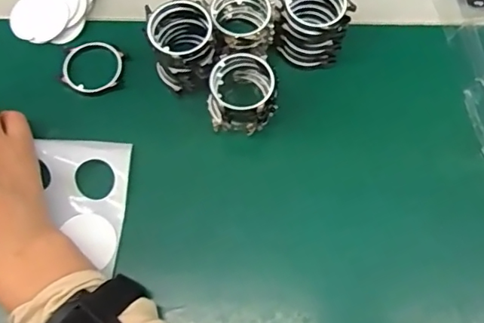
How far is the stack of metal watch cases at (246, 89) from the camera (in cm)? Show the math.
Endpoints: (247, 52), (247, 135)
Physical size ≈ 6.0 cm
Size in the image = 135 - 52 = 83 px
Focal length ≈ 520 px
Distance from the camera = focal length * physical size / size in the image = 520 * 6.0 / 83 = 37.6 cm
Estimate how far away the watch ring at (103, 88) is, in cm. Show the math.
Endpoints: (61, 67), (123, 67)
Physical size ≈ 4.9 cm
Size in the image = 123 - 61 = 62 px
Distance from the camera = focal length * physical size / size in the image = 520 * 4.9 / 62 = 41.1 cm
